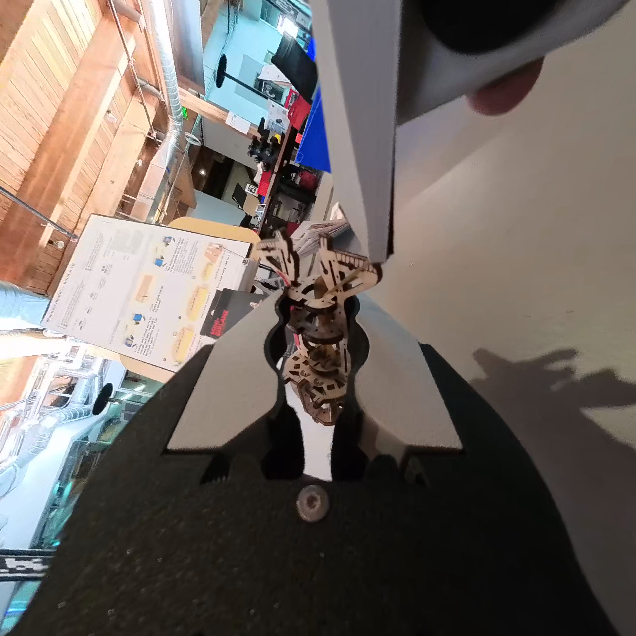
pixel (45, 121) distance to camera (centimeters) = 326.0
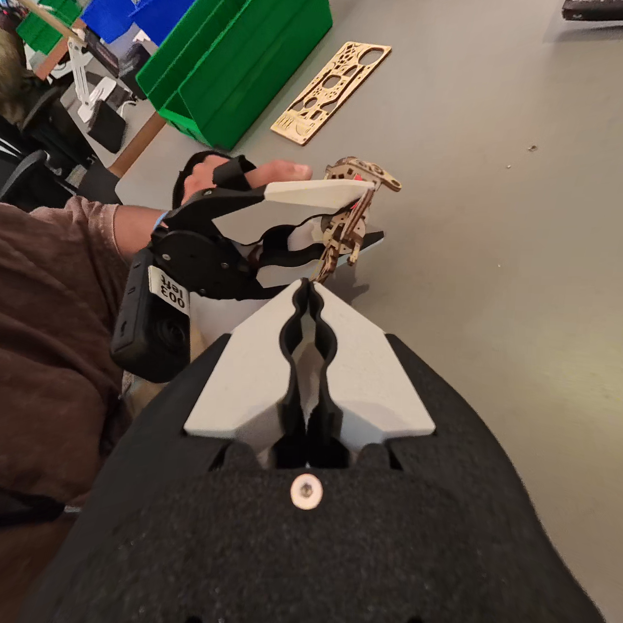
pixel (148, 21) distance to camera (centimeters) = 56.5
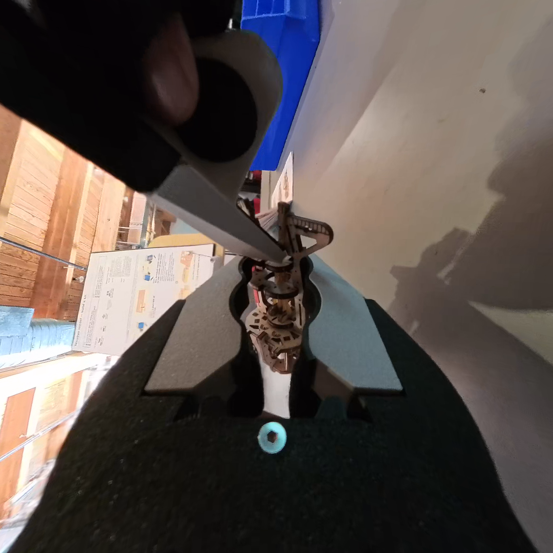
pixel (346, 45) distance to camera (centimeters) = 22.8
